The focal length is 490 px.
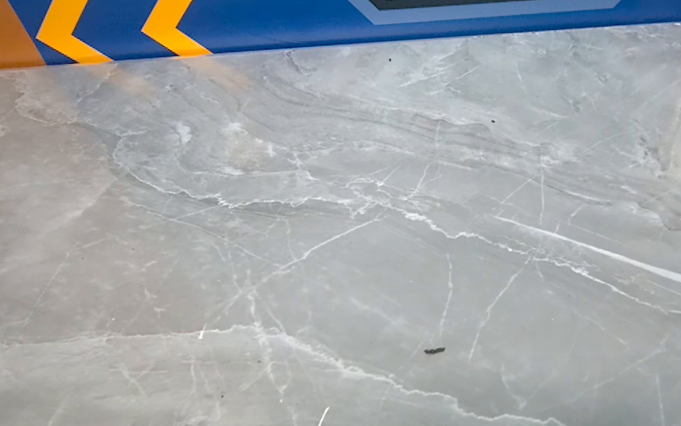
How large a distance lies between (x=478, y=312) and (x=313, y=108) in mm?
197

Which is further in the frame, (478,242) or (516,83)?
(516,83)

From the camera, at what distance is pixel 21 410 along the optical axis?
0.23m

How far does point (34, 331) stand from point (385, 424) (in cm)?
16.5

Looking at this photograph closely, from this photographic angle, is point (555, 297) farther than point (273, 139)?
No

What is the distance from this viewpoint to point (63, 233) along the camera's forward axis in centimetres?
30.3

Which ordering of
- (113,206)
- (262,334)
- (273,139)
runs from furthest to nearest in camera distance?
(273,139) > (113,206) > (262,334)

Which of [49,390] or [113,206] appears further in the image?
[113,206]

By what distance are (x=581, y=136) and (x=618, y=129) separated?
0.084ft

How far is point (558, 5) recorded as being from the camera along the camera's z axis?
41.1 cm

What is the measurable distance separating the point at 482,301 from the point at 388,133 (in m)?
0.14

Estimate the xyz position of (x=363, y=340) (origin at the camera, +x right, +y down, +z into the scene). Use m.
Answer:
(0.011, 0.051, 0.213)

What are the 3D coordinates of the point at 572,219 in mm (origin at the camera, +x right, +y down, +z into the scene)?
(121, 2, 238)

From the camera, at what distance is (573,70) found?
338 millimetres

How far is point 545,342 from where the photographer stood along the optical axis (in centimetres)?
19.1

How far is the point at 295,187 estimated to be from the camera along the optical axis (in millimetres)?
297

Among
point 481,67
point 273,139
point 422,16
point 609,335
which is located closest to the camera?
point 609,335

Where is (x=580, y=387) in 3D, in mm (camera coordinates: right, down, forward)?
(94, 64, 174)

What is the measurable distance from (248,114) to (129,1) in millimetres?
169

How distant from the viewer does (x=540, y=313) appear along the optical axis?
7.95 inches

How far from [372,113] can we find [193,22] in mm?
202

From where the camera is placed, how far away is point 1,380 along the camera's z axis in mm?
240

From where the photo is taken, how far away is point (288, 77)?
39.5 centimetres
